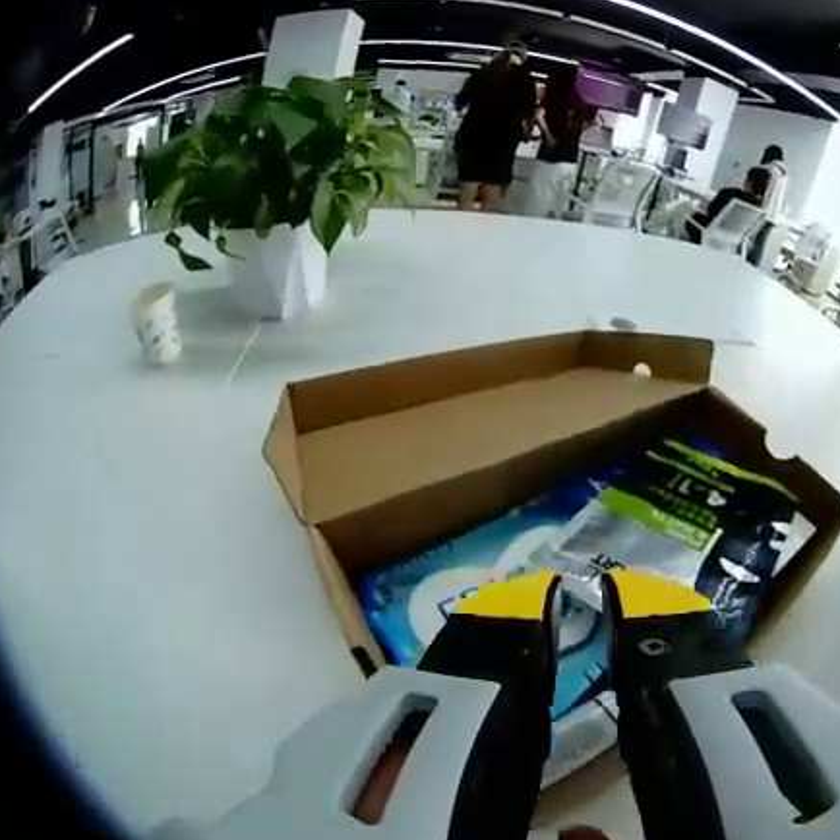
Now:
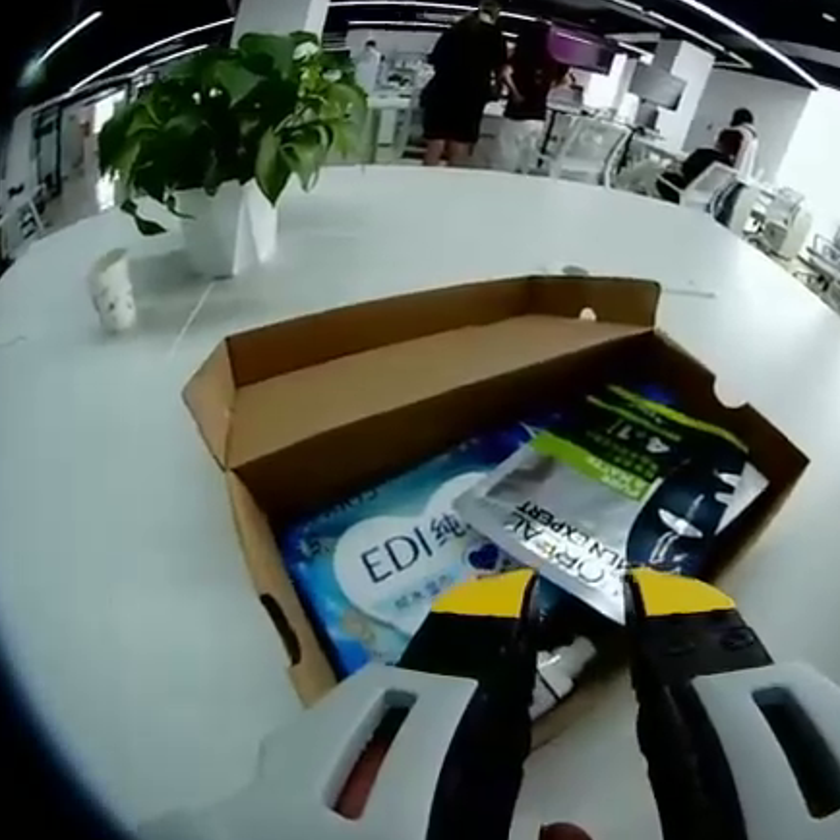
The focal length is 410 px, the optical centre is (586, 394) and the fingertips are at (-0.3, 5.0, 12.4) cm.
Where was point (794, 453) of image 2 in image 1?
[839, 501]
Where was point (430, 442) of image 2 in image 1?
[502, 497]
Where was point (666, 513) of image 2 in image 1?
[726, 562]
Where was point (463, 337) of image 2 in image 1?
[523, 392]
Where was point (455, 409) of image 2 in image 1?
[529, 467]
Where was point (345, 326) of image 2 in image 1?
[408, 378]
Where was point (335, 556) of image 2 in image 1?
[410, 605]
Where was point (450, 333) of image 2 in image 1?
[509, 387]
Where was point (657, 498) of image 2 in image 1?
[717, 548]
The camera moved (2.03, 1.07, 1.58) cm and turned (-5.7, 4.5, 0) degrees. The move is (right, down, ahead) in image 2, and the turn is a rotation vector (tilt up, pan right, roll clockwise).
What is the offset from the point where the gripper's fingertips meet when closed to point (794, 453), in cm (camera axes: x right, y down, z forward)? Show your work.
Match in image 1: (839, 501)
Lens distortion: too large to triangulate
Depth by eye ≈ 24.3 cm
Right of the camera ≈ 13.7 cm
Down from the camera ≈ 3.9 cm
Offset = (right, down, depth) - fingertips = (13.7, 3.9, 24.3) - (-0.3, 5.0, 12.4) = (14.0, -1.1, 11.9) cm
Would closing now pinch that exact spot? no
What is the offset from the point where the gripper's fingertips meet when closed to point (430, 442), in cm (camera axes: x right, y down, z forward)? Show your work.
Match in image 1: (502, 497)
Lens distortion: too large to triangulate
Depth by eye ≈ 21.3 cm
Right of the camera ≈ -8.5 cm
Down from the camera ≈ 2.6 cm
Offset = (right, down, depth) - fingertips = (-8.5, 2.6, 21.3) - (-0.3, 5.0, 12.4) = (-8.2, -2.4, 8.9) cm
Would closing now pinch that exact spot? no
